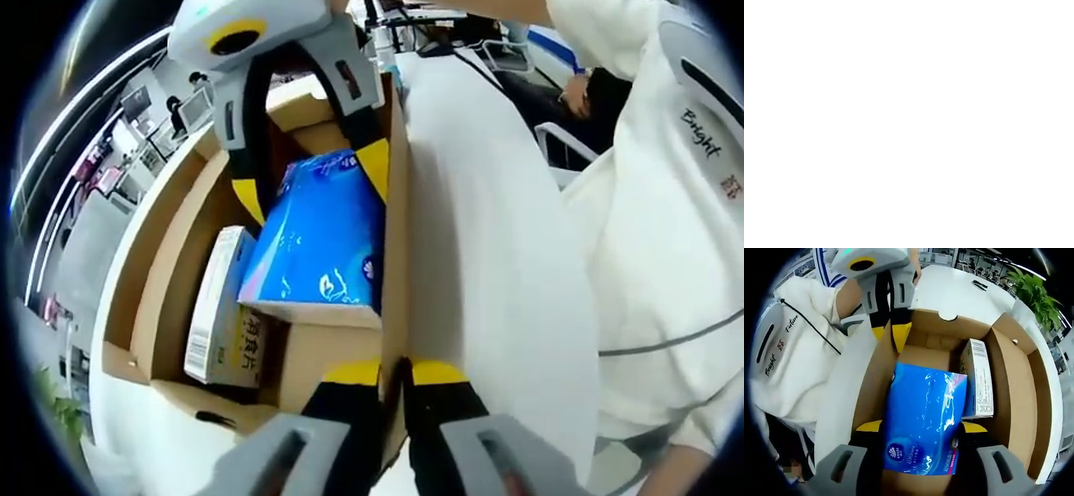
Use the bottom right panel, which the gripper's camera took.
Prompt: Roughly how much farther back than pixel (901, 467) is pixel (1003, 388)? Roughly is fine.
Response: 21 mm

Prompt: How far into the scene is pixel (889, 322), counting from the camera?
A. 256 mm
B. 523 mm
C. 126 mm
D. 1067 mm
Response: C. 126 mm

Prompt: Estimate depth: pixel (925, 302).
A. 152 mm
B. 75 mm
C. 307 mm
D. 37 mm
Response: C. 307 mm

Prompt: Find the distance between pixel (973, 375) and the camera.
A. 217 mm
B. 133 mm
C. 82 mm
Response: B. 133 mm

Prompt: In this picture, how far from the camera is pixel (993, 384)?
A. 123 mm
B. 228 mm
Response: A. 123 mm

